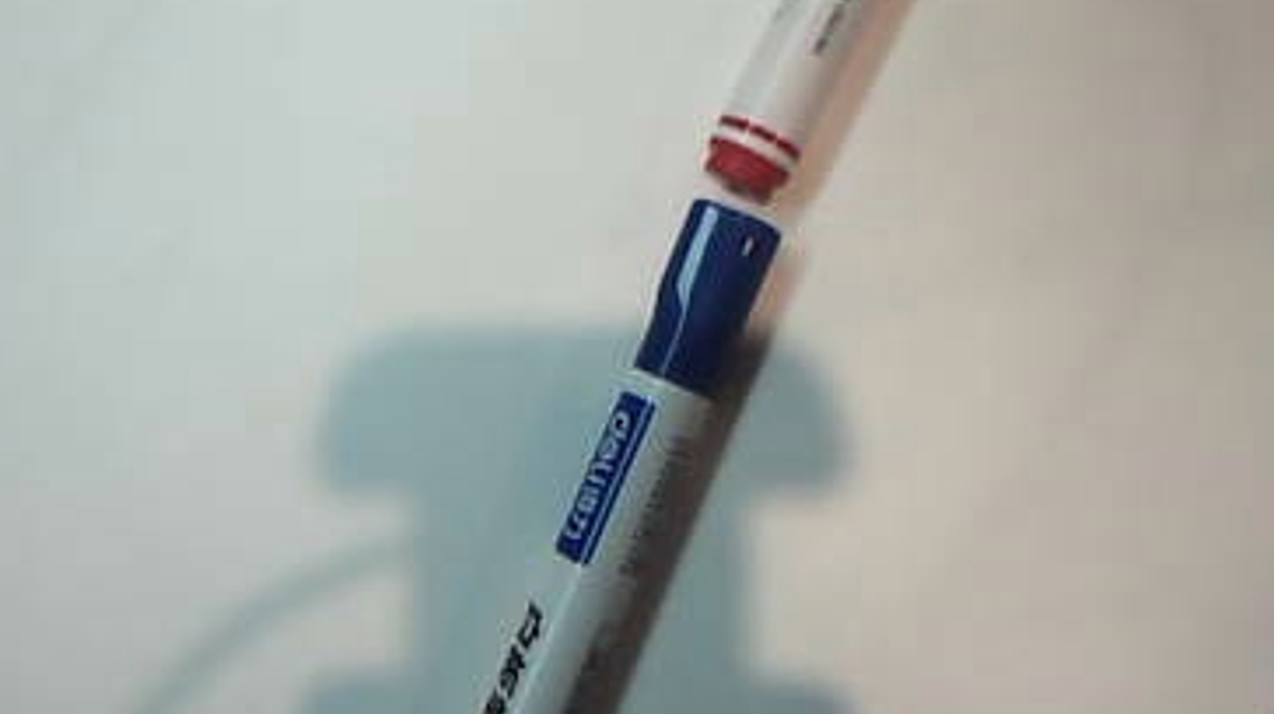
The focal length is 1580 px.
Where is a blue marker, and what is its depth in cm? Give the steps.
Position in the image: (561, 628)
Opposite edges: (521, 604), (611, 642)
Size in the image = √((611 - 521)² + (642 - 604)²) = 98 px
Real size ≈ 1.6 cm
Distance from the camera = focal length · real size / size in the image = 1580 · 1.6 / 98 = 25.8 cm
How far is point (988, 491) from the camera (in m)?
0.263
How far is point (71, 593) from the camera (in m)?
0.282
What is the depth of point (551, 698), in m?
0.254
